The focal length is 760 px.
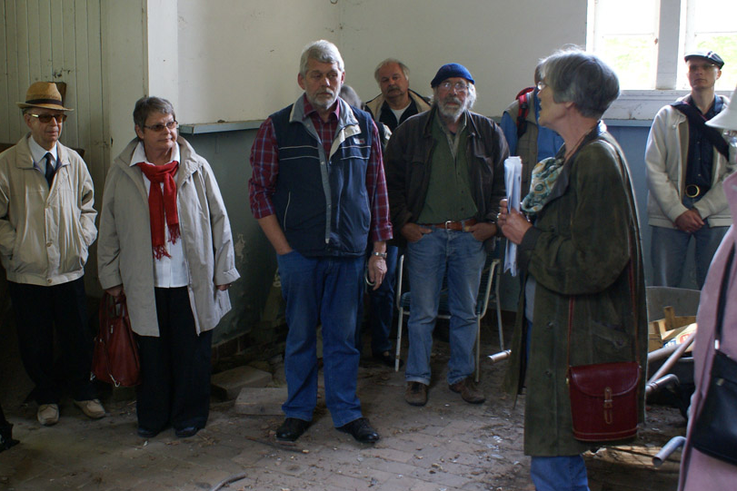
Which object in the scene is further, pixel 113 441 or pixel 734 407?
pixel 113 441

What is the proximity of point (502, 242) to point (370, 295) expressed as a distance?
3.21 feet

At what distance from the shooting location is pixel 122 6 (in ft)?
14.0

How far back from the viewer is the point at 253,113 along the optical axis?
17.3 feet

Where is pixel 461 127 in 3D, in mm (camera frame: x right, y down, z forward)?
(528, -677, 4378)

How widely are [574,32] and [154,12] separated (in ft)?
9.67

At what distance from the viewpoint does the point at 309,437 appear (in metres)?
3.94

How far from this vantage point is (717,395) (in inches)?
71.2

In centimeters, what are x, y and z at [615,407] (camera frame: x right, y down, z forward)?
(71, 47, 227)

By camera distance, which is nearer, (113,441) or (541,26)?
(113,441)

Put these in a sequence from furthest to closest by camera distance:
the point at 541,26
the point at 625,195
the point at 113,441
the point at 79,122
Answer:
the point at 541,26, the point at 79,122, the point at 113,441, the point at 625,195

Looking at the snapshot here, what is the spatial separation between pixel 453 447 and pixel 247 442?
3.42 feet

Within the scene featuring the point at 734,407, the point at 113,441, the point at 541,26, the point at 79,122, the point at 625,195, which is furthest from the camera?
the point at 541,26

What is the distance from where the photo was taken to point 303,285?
12.4 ft

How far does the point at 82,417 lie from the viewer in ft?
13.7

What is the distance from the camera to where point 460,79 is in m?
4.26

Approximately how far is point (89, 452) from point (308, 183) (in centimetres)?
173

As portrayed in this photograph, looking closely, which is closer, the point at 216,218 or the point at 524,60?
the point at 216,218

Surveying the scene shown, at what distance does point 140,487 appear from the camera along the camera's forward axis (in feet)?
11.1

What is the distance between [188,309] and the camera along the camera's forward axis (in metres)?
3.91

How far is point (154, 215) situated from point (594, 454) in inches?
95.6

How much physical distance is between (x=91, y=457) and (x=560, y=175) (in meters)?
2.66

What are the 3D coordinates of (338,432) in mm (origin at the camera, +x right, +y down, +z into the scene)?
(-160, 982, 4018)
